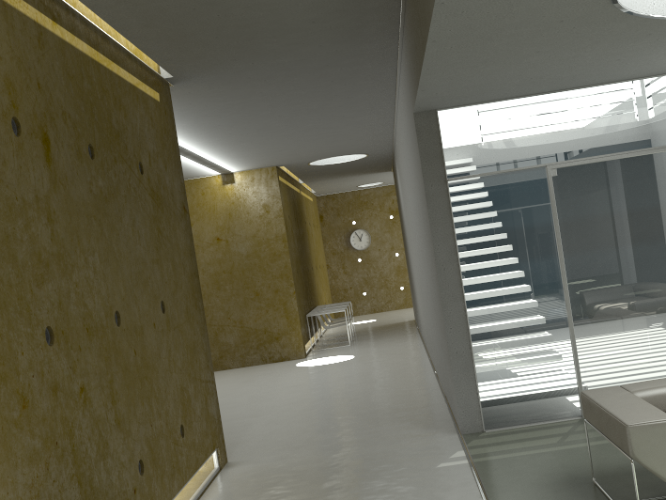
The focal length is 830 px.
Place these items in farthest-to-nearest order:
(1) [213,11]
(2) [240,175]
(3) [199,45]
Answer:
(2) [240,175], (3) [199,45], (1) [213,11]

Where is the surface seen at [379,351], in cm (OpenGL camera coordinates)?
(75, -165, -1343)

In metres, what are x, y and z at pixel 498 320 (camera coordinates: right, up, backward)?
(1.37, -0.59, -6.85)

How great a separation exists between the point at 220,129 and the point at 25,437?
664 centimetres

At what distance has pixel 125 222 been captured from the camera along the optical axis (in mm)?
5437

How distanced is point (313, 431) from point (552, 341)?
2.50m

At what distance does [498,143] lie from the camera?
685 cm

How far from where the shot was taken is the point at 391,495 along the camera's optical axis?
547 centimetres

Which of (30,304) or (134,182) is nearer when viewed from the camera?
(30,304)

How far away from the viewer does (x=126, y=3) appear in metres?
5.06

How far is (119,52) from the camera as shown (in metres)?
5.93

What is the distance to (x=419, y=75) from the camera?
552 cm

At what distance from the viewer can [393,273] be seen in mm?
21964

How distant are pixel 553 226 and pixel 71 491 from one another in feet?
14.4

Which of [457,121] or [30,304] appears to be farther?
[457,121]

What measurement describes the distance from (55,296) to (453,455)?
11.1 ft

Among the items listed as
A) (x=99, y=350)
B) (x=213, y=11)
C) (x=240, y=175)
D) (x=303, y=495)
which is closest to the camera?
(x=99, y=350)

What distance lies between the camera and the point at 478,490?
5.29m

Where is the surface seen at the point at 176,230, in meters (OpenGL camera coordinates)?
(-1.25, 0.15, -6.71)

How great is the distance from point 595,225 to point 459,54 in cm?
248

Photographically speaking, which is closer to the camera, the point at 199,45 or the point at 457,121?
the point at 199,45

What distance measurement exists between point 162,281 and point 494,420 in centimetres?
295

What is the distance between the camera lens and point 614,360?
675 cm
